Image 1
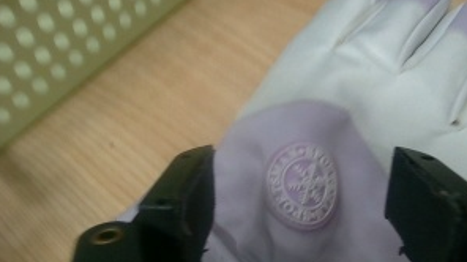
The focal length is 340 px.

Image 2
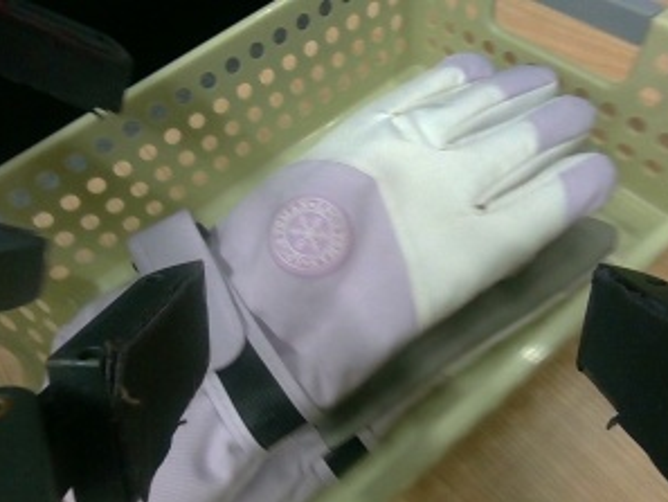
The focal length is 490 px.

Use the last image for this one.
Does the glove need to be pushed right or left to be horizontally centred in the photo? Left.
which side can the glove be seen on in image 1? Right.
